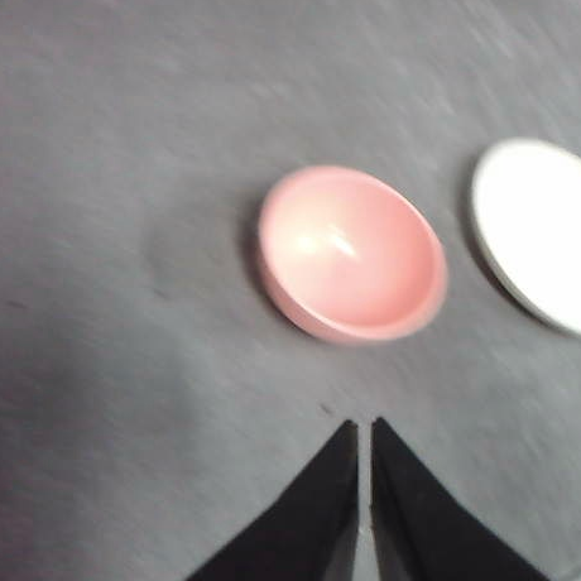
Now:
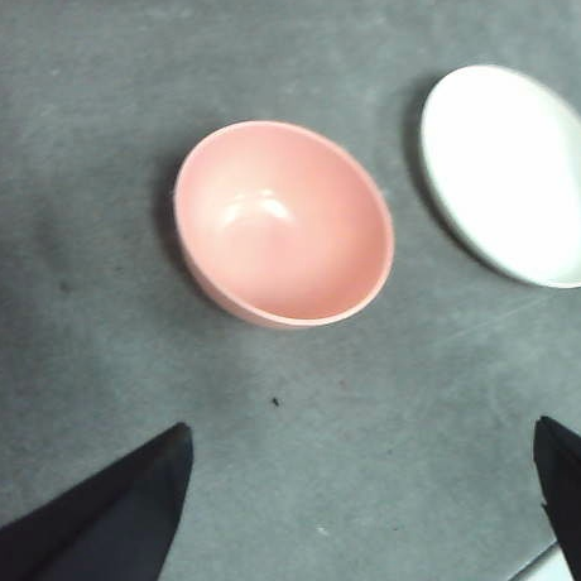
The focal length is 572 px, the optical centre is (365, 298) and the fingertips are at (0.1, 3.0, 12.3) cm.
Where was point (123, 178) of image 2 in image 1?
[217, 214]
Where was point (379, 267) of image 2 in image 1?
[431, 298]
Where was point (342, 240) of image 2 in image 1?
[400, 276]
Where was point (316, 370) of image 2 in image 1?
[364, 386]
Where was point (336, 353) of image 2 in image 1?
[383, 372]
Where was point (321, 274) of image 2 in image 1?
[378, 302]
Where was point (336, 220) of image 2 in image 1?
[396, 258]
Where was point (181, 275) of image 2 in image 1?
[257, 294]
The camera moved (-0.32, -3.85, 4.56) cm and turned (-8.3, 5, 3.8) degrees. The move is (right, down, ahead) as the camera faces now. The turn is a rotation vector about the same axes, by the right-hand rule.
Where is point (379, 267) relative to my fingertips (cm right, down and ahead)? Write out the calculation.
Same point in image 1: (431, 298)
Lens distortion: small
With the camera's turn undone = (431, 298) rotated by (8.3, -5, -3.8) degrees = (378, 212)
Shift in y = 212 - 267 = -55 px
Pixels from centre = 212 - 298 = -86 px
Depth = (focal length · move down - pixels from centre · move ahead) / shift = (572 · (-3.85) - (-86) · 4.56) / (-55) = (-2202.2 - (-392.16)) / (-55) = -1810.04 / (-55) = 32.9 cm
Right of the camera = (x - centre x) · depth / focal length = (379 - 365) · 32.9 / 572 = 0.8 cm
Down from the camera = (y - centre y) · depth / focal length = (267 - 298) · 32.9 / 572 = -1.8 cm
From the fingertips = (right, down, depth) - fingertips = (0.8, -1.8, 32.9) - (0.1, 3.0, 12.3) = (0.7, -4.8, 20.6) cm
If I closed now, would that point be between the fingertips? no
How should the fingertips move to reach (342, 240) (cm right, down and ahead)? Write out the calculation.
Same point in image 1: (400, 276)
Lens distortion: small
With the camera's turn undone = (400, 276) rotated by (8.3, -5, -3.8) degrees = (346, 191)
Shift in y = 191 - 240 = -49 px
Pixels from centre = 191 - 298 = -107 px
Depth = (focal length · move down - pixels from centre · move ahead) / shift = (572 · (-3.85) - (-107) · 4.56) / (-49) = (-2202.2 - (-487.92)) / (-49) = -1714.28 / (-49) = 35.0 cm
Right of the camera = (x - centre x) · depth / focal length = (342 - 365) · 35.0 / 572 = -1.4 cm
Down from the camera = (y - centre y) · depth / focal length = (240 - 298) · 35.0 / 572 = -3.5 cm
From the fingertips = (right, down, depth) - fingertips = (-1.4, -3.5, 35.0) - (0.1, 3.0, 12.3) = (-1.5, -6.5, 22.7) cm
If I closed now, would that point be between the fingertips? no
